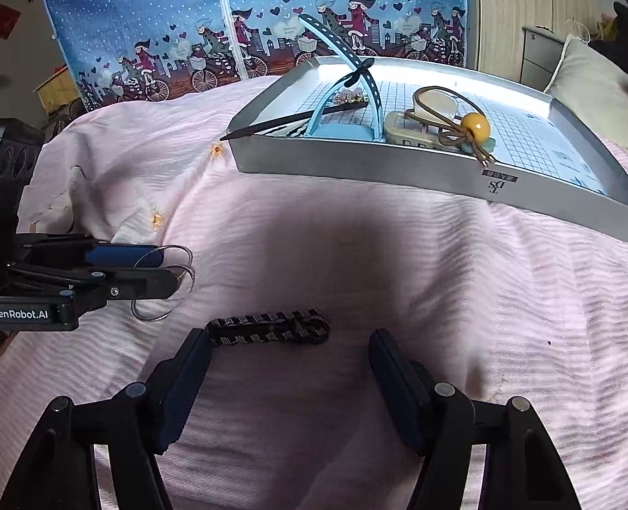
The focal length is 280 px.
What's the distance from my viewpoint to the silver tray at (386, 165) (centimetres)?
I'd say 16.4 cm.
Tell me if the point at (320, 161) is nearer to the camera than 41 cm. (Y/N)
Y
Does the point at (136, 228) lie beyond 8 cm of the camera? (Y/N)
Y
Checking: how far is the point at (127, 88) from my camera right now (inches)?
The depth is 30.5 in.
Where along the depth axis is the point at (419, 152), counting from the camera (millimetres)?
Roughly 148 mm from the viewpoint.
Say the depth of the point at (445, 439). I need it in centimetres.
The camera is 5.5 cm from the point at (445, 439).
